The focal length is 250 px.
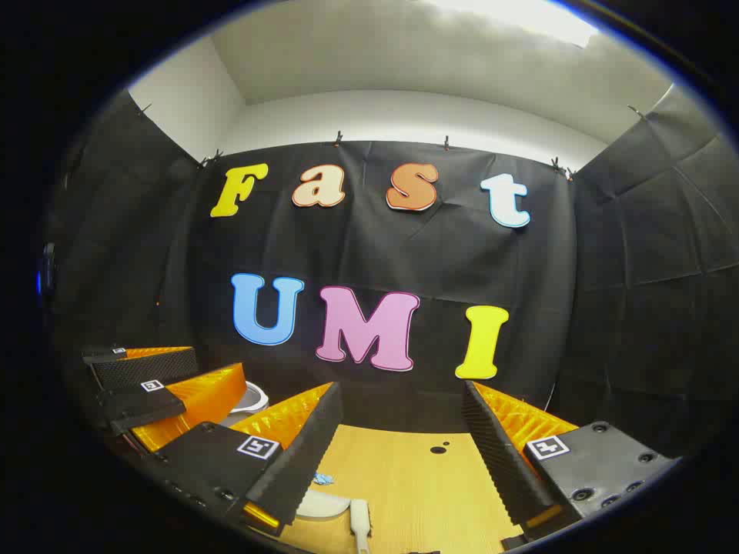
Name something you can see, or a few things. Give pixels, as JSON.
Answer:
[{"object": "bin", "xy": [251, 398]}, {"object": "dustpan", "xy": [322, 504]}]

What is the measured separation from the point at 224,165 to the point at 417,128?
106.6cm

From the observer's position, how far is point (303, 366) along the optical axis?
828mm

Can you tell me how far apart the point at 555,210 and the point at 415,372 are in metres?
0.902

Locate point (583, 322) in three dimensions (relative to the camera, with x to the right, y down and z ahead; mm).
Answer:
(779, 190, 638)

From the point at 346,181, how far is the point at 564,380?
1.226 metres

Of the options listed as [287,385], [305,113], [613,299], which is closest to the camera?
[613,299]

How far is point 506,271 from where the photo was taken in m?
0.773

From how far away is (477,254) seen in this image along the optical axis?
2.554ft

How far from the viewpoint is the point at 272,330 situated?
33.68 inches

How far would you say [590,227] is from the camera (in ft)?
2.139

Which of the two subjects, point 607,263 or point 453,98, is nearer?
point 607,263

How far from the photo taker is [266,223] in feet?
3.007

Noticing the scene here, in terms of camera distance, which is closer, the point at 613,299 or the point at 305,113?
the point at 613,299

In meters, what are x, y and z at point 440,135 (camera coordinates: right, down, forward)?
(0.359, -0.889, 1.103)

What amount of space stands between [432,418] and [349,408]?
305 mm

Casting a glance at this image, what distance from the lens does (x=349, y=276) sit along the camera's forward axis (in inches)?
32.89

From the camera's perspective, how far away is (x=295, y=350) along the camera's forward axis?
2.749 feet
